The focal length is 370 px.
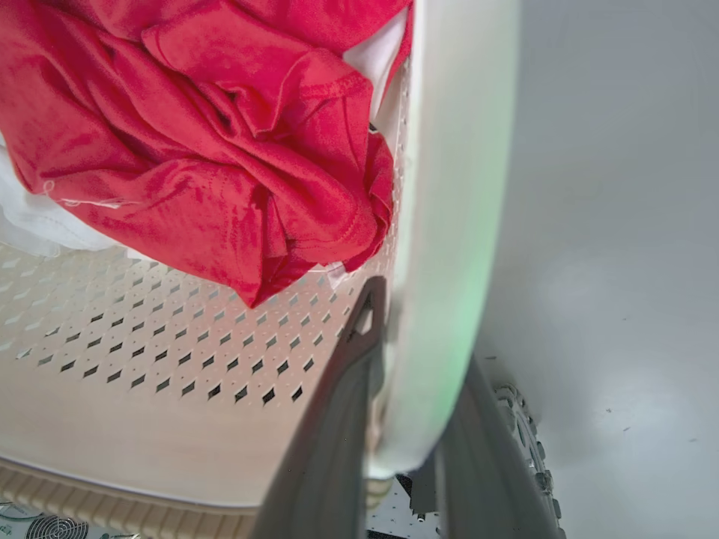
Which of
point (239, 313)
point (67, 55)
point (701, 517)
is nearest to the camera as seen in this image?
point (67, 55)

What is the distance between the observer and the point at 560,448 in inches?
18.15

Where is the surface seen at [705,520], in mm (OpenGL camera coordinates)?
(496, -365, -461)

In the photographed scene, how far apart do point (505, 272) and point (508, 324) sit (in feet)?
0.214

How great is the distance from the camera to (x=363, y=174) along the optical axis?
18.2 cm

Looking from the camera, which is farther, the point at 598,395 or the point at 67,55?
the point at 598,395

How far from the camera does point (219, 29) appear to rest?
149 millimetres

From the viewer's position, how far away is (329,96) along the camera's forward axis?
162 mm

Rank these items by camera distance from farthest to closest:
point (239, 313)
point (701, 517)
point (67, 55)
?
point (701, 517), point (239, 313), point (67, 55)

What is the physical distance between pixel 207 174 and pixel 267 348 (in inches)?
3.38

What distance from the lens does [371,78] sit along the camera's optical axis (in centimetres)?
16.7

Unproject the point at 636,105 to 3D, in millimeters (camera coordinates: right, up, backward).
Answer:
(225, 135, -273)

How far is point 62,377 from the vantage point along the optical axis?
0.172 meters

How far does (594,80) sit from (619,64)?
0.021 metres

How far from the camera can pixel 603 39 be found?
0.260 m

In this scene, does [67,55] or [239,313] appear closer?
[67,55]

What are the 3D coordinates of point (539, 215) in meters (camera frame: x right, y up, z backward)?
(0.169, 0.052, -0.332)

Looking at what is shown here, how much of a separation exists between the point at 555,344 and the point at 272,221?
35.2 centimetres

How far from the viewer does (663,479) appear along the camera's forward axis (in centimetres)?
44.4

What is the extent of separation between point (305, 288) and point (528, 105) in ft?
0.800

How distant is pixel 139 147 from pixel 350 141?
0.305 feet

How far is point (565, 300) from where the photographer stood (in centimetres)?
36.4

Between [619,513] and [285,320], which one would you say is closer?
[285,320]
